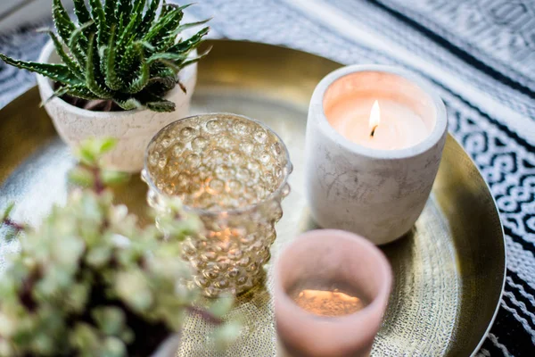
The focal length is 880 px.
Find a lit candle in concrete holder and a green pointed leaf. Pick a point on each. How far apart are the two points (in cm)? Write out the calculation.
Lit candle in concrete holder: at (373, 151), depth ≈ 46.1 cm
Green pointed leaf: at (94, 71), depth ≈ 48.9 cm
Gap in the image plane ≈ 15.8 cm
Depth gap = 48.9 − 46.1 = 2.8 cm
Distance = √(gap in the image plane² + depth gap²) = √(15.8² + 2.8²) = 16.0 cm
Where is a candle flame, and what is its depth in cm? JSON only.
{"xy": [374, 117], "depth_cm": 50.5}
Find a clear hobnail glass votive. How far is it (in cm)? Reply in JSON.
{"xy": [222, 194], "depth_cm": 49.4}
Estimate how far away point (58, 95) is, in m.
0.489
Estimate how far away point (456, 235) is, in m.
0.528
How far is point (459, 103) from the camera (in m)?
0.650
